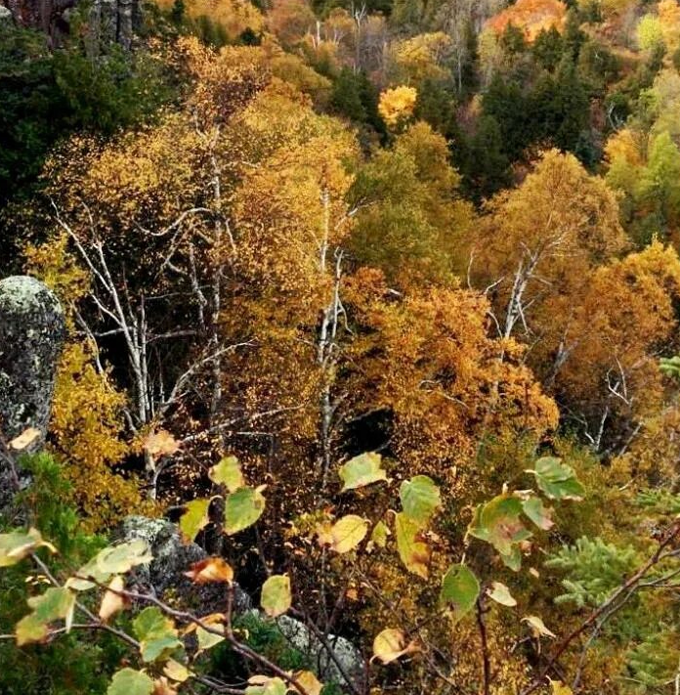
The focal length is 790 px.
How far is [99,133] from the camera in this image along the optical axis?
1676cm

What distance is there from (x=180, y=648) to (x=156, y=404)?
15.3 meters

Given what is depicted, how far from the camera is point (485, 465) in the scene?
17200 mm

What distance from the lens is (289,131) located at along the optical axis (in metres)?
22.0

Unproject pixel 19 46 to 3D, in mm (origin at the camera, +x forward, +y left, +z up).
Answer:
(18555, 7778, 7287)

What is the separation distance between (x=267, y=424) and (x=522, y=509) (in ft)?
49.0

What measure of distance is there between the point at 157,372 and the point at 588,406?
16311mm

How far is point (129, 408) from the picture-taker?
1601 cm

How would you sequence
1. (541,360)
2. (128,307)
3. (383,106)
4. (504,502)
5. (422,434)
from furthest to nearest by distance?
(383,106) → (541,360) → (422,434) → (128,307) → (504,502)

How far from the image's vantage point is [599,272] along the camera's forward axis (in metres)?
27.8

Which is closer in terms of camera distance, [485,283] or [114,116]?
[114,116]

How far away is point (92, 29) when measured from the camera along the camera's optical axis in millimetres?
26162

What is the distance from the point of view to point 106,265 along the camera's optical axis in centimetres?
1525

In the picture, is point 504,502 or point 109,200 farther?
point 109,200

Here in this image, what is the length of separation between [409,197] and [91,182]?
420 inches

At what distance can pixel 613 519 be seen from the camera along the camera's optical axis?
18.9 metres

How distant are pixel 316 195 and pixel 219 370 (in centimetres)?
553

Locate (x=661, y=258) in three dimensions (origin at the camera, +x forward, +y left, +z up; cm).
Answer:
(2884, -1176, 327)

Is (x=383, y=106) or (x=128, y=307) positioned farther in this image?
(x=383, y=106)

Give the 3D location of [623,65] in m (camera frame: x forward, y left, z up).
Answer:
(72.00, -26.35, 26.13)

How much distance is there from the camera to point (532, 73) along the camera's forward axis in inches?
2109

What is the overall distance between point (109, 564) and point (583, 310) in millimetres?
27196

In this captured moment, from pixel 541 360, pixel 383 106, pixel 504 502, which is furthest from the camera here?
pixel 383 106
